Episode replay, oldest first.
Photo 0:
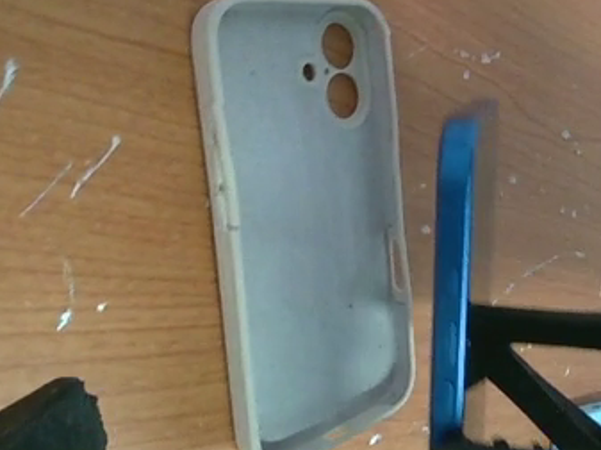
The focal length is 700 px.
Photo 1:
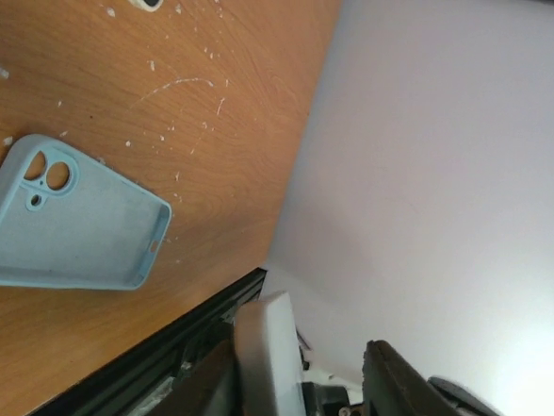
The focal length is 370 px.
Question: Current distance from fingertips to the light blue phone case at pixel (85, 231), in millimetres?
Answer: 197 millimetres

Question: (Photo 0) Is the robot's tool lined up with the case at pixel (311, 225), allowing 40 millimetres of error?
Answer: no

